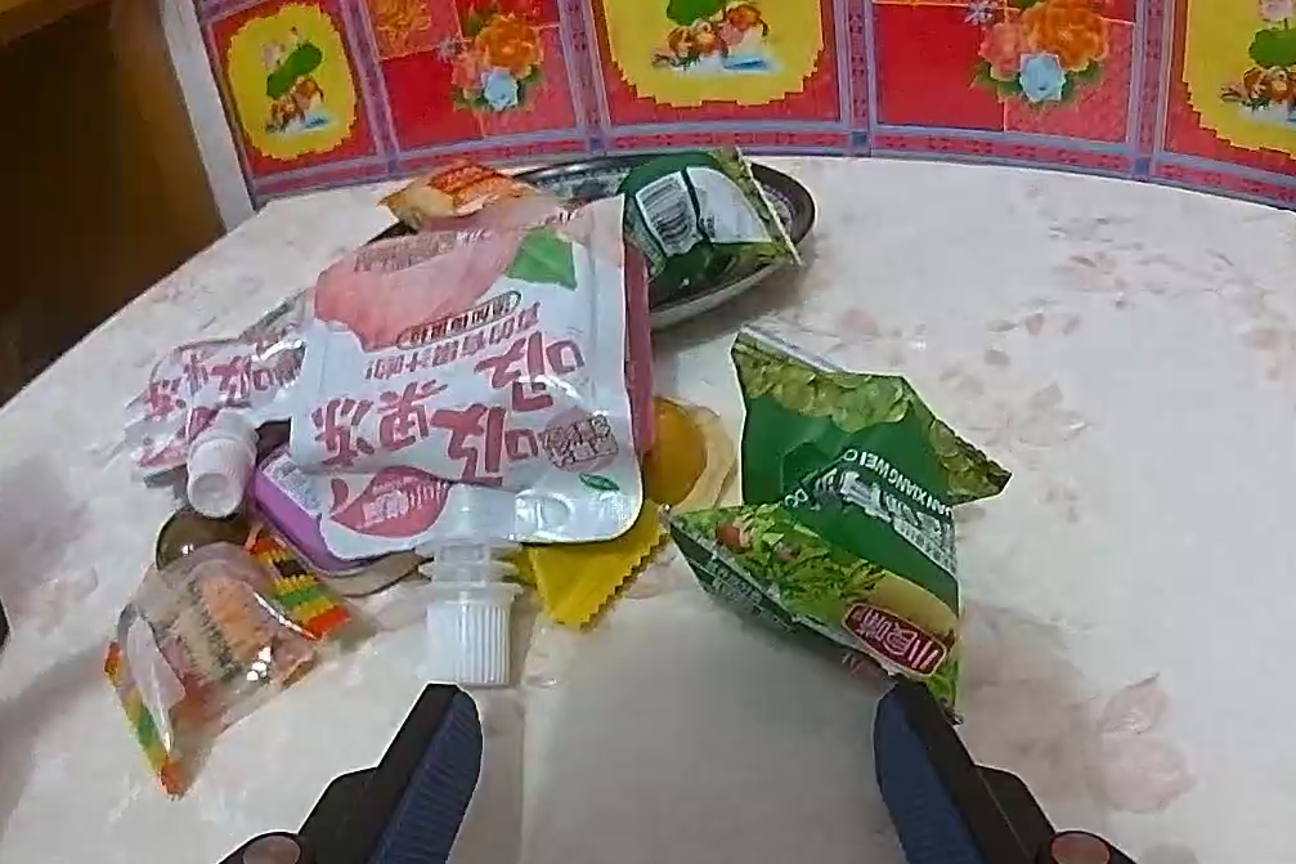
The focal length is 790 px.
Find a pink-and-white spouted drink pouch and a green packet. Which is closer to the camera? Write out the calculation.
Pink-and-white spouted drink pouch: at (469, 350), depth ~ 14.5 cm
Green packet: at (841, 549), depth ~ 12.2 cm
Compare the depths: 12.2 < 14.5
Answer: green packet
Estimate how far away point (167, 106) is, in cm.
45.2
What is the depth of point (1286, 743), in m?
0.105
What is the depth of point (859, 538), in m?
0.122
